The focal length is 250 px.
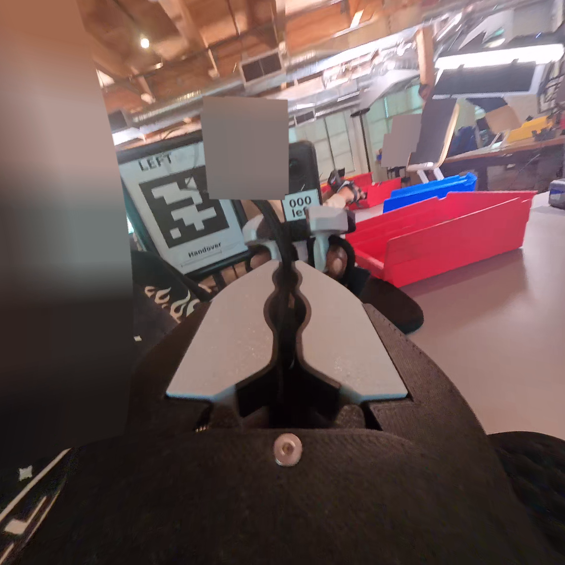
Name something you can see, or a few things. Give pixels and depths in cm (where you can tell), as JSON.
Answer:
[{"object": "black cable", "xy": [284, 290]}, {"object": "red bin", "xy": [440, 239], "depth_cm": 43.1}]

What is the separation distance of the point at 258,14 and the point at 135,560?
5528 mm

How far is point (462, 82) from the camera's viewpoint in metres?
0.692

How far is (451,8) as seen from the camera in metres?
3.641

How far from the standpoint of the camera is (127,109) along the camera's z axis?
4364 mm

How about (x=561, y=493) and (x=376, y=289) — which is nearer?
(x=561, y=493)

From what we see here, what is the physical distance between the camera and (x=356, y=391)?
6.5 cm

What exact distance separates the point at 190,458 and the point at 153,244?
61.3 centimetres

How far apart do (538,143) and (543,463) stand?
2543 mm

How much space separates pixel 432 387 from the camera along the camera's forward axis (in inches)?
2.59

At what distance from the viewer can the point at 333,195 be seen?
1307 millimetres

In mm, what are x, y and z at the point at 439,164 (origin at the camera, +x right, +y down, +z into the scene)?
(666, -500, 1029)

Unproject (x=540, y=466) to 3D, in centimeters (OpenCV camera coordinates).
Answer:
(17.5, 12.4, 16.6)

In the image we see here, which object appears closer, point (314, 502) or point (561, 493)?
point (314, 502)

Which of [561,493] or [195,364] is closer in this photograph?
[195,364]

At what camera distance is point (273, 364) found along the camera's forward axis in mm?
72

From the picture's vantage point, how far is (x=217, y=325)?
0.281 feet

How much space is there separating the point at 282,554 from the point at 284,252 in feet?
0.369
